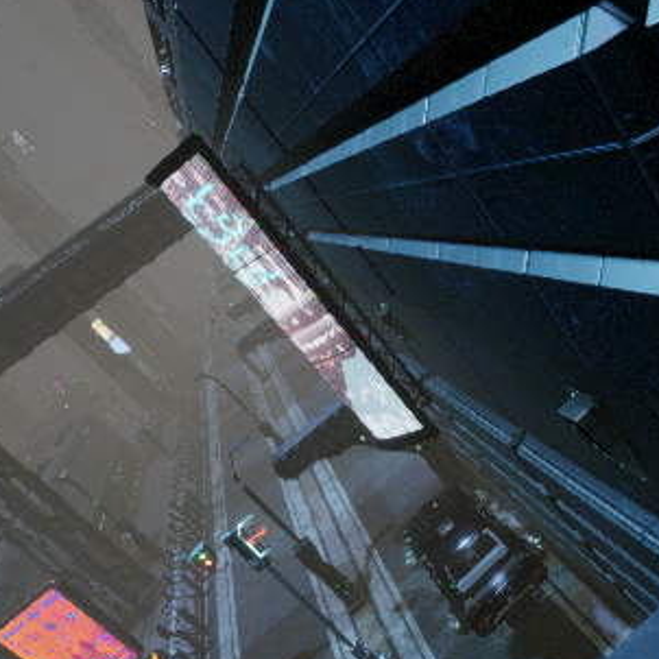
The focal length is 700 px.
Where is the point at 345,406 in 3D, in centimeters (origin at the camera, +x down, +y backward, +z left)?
(195, -1734, -51)

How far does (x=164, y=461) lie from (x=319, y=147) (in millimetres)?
43139

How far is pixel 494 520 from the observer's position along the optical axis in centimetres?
1494

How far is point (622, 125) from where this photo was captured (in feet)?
6.52

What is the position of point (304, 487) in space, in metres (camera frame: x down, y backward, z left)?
(6.39, -28.30, 0.81)

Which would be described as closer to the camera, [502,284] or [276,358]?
[502,284]

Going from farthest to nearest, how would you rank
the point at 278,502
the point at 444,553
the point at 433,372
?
1. the point at 278,502
2. the point at 444,553
3. the point at 433,372

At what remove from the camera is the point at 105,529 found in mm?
38141

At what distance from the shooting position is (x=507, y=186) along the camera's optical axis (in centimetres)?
306

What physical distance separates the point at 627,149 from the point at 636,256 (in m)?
0.74

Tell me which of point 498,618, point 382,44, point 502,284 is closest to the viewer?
point 382,44

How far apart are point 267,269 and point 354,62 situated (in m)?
39.2

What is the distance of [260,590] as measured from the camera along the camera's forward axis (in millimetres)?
23675

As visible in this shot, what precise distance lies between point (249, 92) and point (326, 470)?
22.8 meters

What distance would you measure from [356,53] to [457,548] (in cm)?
1255

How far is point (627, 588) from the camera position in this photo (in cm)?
838

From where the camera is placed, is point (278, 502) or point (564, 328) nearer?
point (564, 328)

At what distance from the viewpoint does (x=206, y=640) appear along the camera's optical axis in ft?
76.6

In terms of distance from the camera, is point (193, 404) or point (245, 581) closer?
point (245, 581)

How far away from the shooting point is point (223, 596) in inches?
993

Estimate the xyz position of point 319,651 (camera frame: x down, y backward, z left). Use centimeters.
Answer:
(857, -1845, 17)

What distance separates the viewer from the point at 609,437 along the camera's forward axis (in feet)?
16.2

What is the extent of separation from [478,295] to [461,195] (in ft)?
4.06
